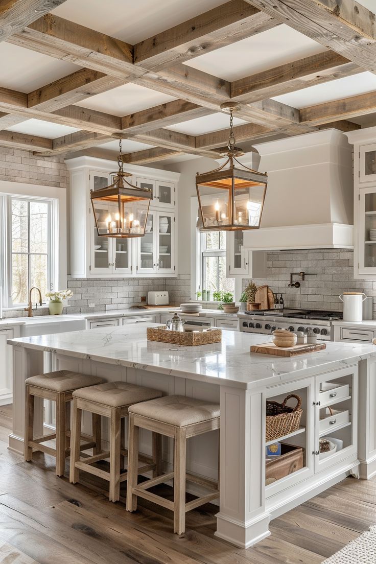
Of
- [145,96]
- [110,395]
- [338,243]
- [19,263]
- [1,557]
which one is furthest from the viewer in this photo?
[19,263]

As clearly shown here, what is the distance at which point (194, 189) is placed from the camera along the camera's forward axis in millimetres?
7160

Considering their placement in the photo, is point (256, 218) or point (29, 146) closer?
point (256, 218)

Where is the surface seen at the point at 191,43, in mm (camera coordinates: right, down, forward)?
(19, -1384, 2975)

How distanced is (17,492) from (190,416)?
136 centimetres

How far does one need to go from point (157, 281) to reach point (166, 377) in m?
4.38

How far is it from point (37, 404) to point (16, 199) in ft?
9.75

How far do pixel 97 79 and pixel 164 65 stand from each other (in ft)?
2.01

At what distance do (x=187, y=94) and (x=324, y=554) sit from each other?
316 cm

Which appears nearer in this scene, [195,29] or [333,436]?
[195,29]

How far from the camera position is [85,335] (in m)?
4.34

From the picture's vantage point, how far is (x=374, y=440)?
368 cm

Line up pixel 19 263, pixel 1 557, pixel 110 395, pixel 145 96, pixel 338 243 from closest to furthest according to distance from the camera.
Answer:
1. pixel 1 557
2. pixel 110 395
3. pixel 145 96
4. pixel 338 243
5. pixel 19 263

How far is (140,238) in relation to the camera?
700 cm

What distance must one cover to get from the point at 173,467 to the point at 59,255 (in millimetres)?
3759

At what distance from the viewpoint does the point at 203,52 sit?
10.1 feet

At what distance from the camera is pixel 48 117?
4.63m

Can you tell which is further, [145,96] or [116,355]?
[145,96]

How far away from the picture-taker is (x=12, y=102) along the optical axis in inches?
169

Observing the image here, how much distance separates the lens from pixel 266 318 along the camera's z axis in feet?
18.5

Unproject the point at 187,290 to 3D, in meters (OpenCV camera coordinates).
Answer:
(0.00, 0.13, 7.52)

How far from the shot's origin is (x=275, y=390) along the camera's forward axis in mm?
2881

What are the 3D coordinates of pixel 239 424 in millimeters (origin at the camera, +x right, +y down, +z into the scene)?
(267, 741, 2674)
